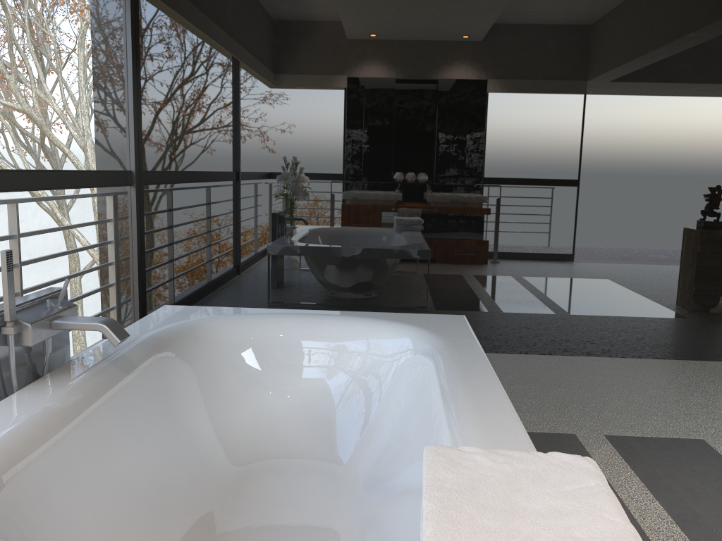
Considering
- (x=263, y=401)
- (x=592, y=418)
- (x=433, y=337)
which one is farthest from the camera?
(x=592, y=418)

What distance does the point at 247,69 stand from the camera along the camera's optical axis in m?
3.75

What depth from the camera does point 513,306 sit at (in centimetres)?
388

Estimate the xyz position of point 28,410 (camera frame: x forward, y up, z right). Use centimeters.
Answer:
(154, -36, -82)

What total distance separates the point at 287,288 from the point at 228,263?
398 mm

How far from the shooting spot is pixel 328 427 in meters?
2.45

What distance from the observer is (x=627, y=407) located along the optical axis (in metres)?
3.06

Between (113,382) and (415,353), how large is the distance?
3.46ft

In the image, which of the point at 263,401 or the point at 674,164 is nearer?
the point at 263,401

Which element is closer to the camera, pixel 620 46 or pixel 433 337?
pixel 433 337

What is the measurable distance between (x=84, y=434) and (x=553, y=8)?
332cm

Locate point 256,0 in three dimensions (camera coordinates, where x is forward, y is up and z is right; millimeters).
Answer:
(3688, 1558, -618)

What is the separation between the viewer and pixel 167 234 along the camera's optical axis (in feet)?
12.9

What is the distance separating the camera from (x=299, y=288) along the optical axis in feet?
12.9

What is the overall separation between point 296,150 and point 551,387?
6.59 feet

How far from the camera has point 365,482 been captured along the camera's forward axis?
83.3 inches

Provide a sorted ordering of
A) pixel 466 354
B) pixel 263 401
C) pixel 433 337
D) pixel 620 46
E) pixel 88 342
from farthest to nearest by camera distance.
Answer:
pixel 88 342 → pixel 620 46 → pixel 263 401 → pixel 433 337 → pixel 466 354

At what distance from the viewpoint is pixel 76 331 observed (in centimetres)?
1816

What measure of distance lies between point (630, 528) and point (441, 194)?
3.05m

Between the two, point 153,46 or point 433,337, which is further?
point 153,46

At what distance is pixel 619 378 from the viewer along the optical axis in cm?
349

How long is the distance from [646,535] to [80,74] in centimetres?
1346

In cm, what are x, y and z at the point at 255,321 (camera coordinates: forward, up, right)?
(259, -24, -44)
